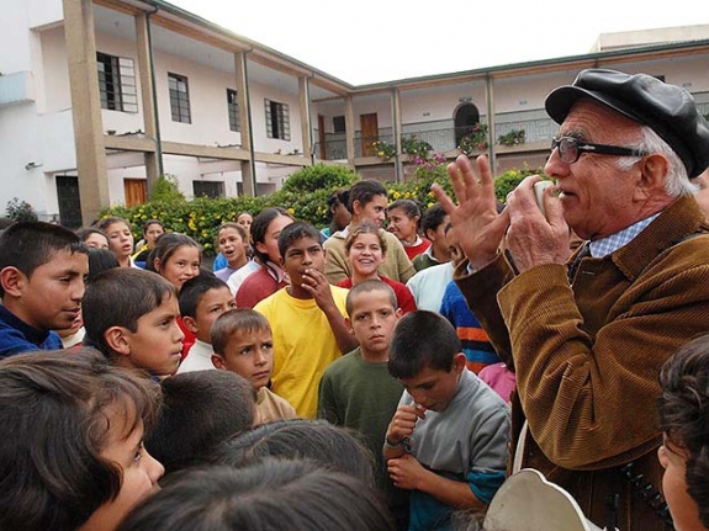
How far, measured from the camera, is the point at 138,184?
1643cm

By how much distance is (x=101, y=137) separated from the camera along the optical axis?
13.3 meters

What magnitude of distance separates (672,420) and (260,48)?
18.3 metres

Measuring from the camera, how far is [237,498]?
799mm

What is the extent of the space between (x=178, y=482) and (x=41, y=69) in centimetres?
1535

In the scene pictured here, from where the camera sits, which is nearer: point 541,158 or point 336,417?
point 336,417

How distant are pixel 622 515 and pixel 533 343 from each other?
1.40 ft

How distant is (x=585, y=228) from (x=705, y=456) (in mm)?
770

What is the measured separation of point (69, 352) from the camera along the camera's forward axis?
143 centimetres

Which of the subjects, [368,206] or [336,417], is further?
[368,206]

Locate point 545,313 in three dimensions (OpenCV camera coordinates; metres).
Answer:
(0.44, 0.11, 1.37)

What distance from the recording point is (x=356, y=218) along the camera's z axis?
17.3 ft

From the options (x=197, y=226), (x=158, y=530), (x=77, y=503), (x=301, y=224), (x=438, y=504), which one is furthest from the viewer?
(x=197, y=226)

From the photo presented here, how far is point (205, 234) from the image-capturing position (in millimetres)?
12037

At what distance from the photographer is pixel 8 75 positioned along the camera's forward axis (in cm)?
1392

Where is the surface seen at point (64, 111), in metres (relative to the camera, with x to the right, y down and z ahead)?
(-6.52, -3.47, 13.74)

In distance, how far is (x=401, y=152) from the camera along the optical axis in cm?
2421

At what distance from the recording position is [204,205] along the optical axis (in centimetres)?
1223

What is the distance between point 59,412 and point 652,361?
122 cm

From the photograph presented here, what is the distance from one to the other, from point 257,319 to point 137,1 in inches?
523

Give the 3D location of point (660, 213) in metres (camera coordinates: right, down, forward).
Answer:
(0.74, -0.13, 1.44)

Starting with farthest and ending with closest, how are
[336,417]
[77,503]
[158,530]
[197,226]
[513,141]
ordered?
[513,141], [197,226], [336,417], [77,503], [158,530]

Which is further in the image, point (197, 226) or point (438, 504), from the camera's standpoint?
point (197, 226)
